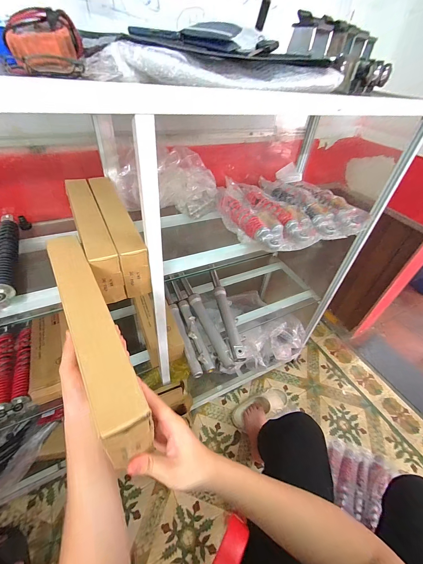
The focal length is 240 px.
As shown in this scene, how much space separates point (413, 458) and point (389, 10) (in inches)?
75.37

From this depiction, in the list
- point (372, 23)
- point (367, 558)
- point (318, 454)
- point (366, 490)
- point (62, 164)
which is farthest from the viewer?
point (372, 23)

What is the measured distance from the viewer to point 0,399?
648 millimetres

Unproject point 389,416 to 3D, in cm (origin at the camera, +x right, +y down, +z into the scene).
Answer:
(85.9, 64.8, 118.2)

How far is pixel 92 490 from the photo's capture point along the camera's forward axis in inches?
13.03

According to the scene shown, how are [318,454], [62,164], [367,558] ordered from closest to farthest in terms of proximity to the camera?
[367,558]
[318,454]
[62,164]

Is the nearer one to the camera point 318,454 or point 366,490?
point 318,454

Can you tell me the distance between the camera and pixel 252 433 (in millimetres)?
1026

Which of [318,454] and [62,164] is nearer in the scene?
[318,454]

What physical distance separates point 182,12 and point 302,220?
2.008 feet

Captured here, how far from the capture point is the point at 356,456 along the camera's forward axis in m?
1.004

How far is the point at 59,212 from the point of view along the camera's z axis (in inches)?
30.73

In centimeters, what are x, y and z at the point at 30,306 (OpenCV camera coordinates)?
(-37.7, 5.0, 51.0)

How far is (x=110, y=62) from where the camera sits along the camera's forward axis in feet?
0.990

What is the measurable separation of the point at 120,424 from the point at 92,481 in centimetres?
17.1

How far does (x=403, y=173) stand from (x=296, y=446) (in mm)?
831

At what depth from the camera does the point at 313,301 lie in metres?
1.081

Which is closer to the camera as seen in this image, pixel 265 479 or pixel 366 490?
pixel 265 479

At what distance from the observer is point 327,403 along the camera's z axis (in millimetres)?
1205

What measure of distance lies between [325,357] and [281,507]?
1.221 meters

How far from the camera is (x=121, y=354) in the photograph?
304 mm

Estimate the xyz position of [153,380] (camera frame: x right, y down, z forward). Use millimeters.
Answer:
(-238, 408, 1010)

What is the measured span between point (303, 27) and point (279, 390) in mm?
1287
